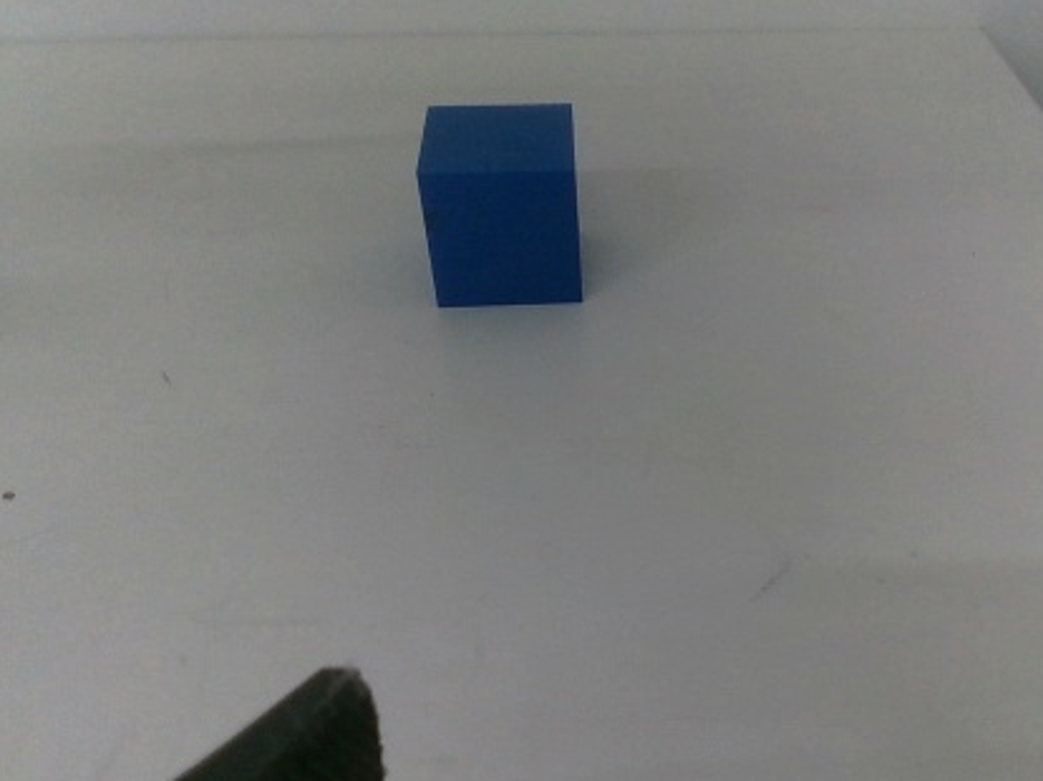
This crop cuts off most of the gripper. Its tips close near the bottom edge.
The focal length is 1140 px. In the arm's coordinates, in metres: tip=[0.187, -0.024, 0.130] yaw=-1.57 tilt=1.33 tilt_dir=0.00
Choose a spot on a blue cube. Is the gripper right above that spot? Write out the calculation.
Blue cube: pixel (505, 205)
Spot straight below the gripper: below the image
Gap right in the image ≈ -0.058 m
Gap up in the image ≈ 0.271 m
Image right, in the arm's axes = (cos(yaw), sin(yaw)) = (cos(-1.57), sin(-1.57)) = (0.001, -1.000)
Image up, in the arm's axes = (-sin(yaw), cos(yaw)) = (1.000, 0.001)
Move = gap right * image right + gap up * image up = -0.058 * (0.001, -1.000) + 0.271 * (1.000, 0.001) = (0.271, 0.058) m
New position = tip + move = (0.187, -0.024) + (0.271, 0.058) = (0.458, 0.034) m
Distance to move = sqrt(0.271^2 + 0.058^2) = 0.277 m
Lined up (within 0.02 m)? 0.277 >= 0.02, so no
